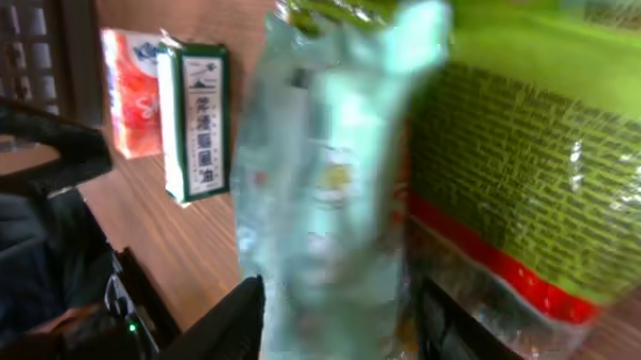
[request] Give the two-axis move, ignoring depth, that centers the gripper on the green packet at <191, 62>. Tell me briefly.
[reply] 3.3 inches left and 1.7 inches up, roughly.
[request] Suppose you drive the end effector forward by 2 inches. Would you still come up short of the green packet at <191, 62>? Answer yes or no.
[reply] Yes.
